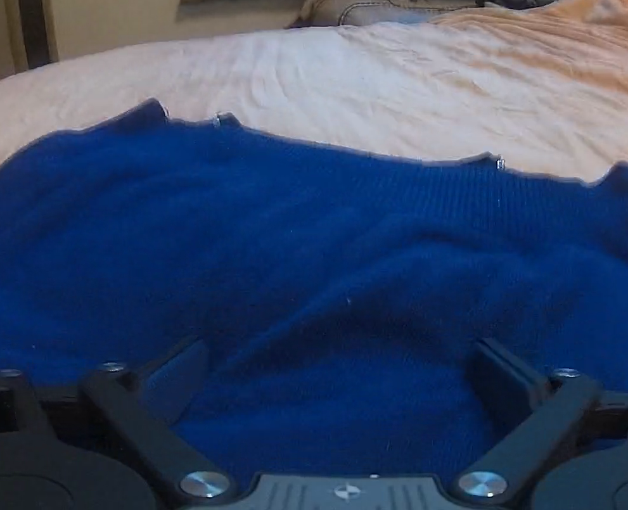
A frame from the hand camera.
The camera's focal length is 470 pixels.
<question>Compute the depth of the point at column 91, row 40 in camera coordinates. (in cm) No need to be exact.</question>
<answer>Roughly 125 cm.</answer>
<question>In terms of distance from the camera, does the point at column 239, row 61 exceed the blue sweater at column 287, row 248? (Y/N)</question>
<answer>Y.</answer>
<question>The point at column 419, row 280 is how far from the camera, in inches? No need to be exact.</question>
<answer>Roughly 7 in.</answer>
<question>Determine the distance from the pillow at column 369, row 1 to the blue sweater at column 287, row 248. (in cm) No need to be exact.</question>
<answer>Roughly 113 cm.</answer>
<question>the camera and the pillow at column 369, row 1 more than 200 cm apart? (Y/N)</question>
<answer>N.</answer>
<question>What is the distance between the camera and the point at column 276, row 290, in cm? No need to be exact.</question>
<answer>Roughly 17 cm.</answer>
